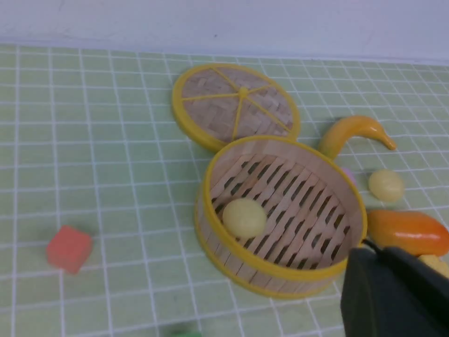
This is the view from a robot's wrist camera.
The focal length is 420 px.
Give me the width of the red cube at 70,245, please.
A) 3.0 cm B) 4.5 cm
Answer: B
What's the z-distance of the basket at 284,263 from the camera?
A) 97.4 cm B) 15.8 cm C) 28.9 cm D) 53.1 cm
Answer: D
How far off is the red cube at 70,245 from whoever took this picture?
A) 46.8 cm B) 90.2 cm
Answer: A
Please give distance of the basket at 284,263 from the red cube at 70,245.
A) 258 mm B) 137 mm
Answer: A
